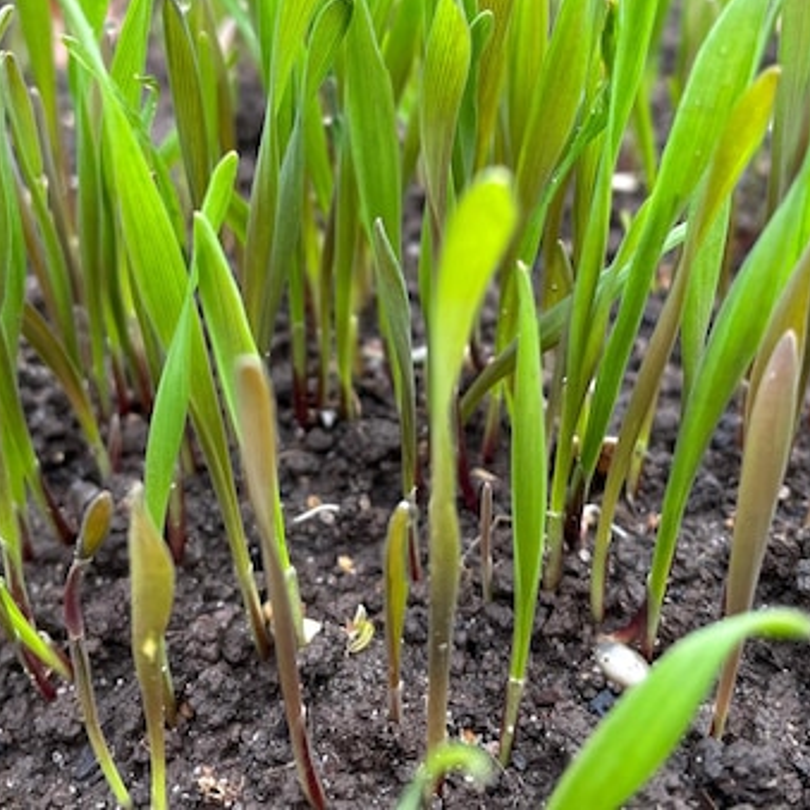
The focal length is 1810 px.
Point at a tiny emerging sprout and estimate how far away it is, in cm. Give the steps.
Location: (397, 598)
Opposite edges: (393, 722), (400, 502)
Apparent span = √((400 − 393)² + (722 − 502)²) = 220 px
True span ≈ 2.4 cm
Distance from the camera = focal length × true span / apparent span = 1810 × 2.4 / 220 = 19.7 cm
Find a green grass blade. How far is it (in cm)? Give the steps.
Location: (448, 347)
Opposite edges: (428, 749), (481, 175)
Apparent span = √((481 − 428)² + (749 − 175)²) = 576 px
True span ≈ 4.8 cm
Distance from the camera = focal length × true span / apparent span = 1810 × 4.8 / 576 = 15.1 cm
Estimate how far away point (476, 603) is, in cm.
24.2
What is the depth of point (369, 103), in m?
0.228
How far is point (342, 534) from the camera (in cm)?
26.1
